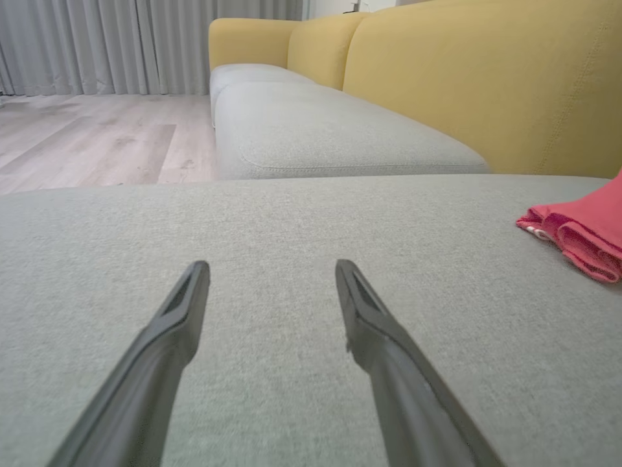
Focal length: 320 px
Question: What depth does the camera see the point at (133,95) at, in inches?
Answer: 116 in

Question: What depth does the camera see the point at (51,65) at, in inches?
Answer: 105 in

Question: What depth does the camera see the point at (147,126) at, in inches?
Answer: 78 in

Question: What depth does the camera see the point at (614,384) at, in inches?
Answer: 7 in

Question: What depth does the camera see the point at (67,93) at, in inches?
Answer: 111 in

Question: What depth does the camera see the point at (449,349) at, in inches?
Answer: 7 in

